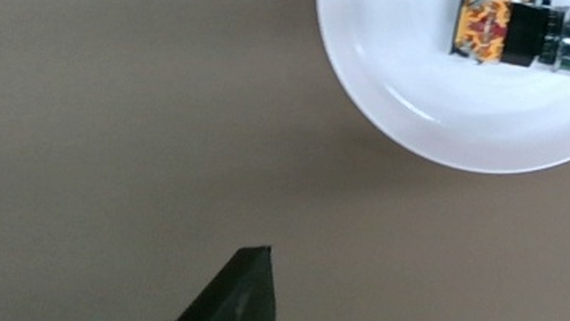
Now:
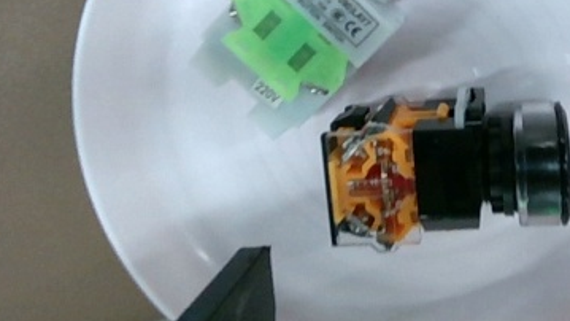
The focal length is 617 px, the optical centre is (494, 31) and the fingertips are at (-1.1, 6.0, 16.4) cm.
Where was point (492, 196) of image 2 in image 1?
[544, 50]
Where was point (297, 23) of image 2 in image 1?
out of view
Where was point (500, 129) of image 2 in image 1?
[556, 17]
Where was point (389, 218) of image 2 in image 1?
[484, 47]
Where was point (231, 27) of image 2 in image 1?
out of view
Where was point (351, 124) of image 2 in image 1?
out of view
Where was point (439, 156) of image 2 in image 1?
[523, 20]
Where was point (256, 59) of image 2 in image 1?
out of view
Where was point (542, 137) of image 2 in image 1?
out of view
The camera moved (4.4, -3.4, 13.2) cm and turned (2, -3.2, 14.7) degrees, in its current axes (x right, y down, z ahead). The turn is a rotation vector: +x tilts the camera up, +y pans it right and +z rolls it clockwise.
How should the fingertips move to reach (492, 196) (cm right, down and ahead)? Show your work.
Match in image 1: (544, 50)
Lens distortion: small
Corrected for the turn = (544, 50) rotated by (-2, 3.2, -14.7) degrees = (585, 54)
Shift in y = 54 - 196 = -142 px
Pixels from centre = 54 - 31 = 23 px
Depth = (focal length · move down - pixels from centre · move ahead) / shift = (617 · (-3.4) - 23 · 13.2) / (-142) = (-2097.8 - 303.6) / (-142) = -2401.4 / (-142) = 16.9 cm
Right of the camera = (x - centre x) · depth / focal length = (492 - 494) · 16.9 / 617 = -0.1 cm
Down from the camera = (y - centre y) · depth / focal length = (196 - 31) · 16.9 / 617 = 4.5 cm
From the fingertips = (right, down, depth) - fingertips = (-0.1, 4.5, 16.9) - (-1.1, 6.0, 16.4) = (1.0, -1.5, 0.5) cm
Would the fingertips close on that exact spot? maybe
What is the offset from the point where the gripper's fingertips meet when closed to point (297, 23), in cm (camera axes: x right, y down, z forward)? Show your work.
Match in image 1: out of view, so can't triangulate
Estimated depth ≈ 15.7 cm
Right of the camera = (x - centre x) · depth / focal length = (297 - 494) · 15.7 / 617 = -5.0 cm
Down from the camera = (y - centre y) · depth / focal length = (23 - 31) · 15.7 / 617 = -0.2 cm
From the fingertips = (right, down, depth) - fingertips = (-5.0, -0.2, 15.7) - (-1.1, 6.0, 16.4) = (-3.9, -6.2, -0.7) cm
Would the fingertips close on that exact spot? no
